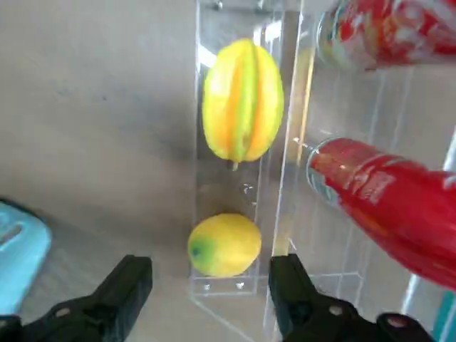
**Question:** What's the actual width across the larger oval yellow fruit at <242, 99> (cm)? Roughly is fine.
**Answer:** 7 centimetres

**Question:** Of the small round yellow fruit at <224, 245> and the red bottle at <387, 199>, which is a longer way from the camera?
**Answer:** the small round yellow fruit

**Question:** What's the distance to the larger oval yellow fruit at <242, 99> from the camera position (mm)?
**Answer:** 218 millimetres

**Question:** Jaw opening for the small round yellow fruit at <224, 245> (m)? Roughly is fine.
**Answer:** 0.07 metres

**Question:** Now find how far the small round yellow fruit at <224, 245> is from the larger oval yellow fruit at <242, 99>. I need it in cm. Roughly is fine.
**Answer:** 13 centimetres

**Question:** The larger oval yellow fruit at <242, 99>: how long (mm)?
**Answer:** 102 millimetres

